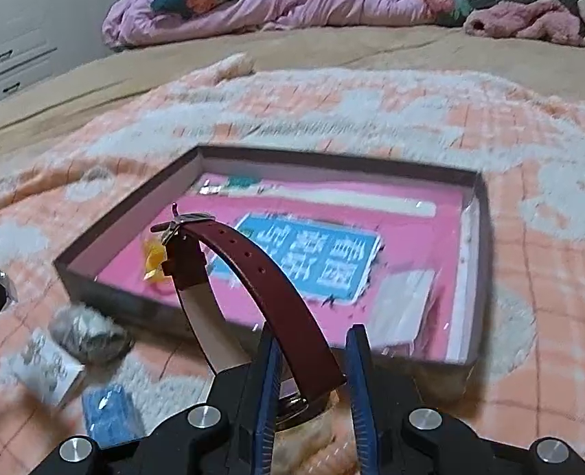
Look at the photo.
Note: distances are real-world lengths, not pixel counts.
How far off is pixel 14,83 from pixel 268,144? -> 90.0 in
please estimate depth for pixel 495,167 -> 17.2 in
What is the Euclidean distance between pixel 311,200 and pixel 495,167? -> 8.7 in
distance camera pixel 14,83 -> 77.1 in
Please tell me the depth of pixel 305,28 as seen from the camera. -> 55.7 in
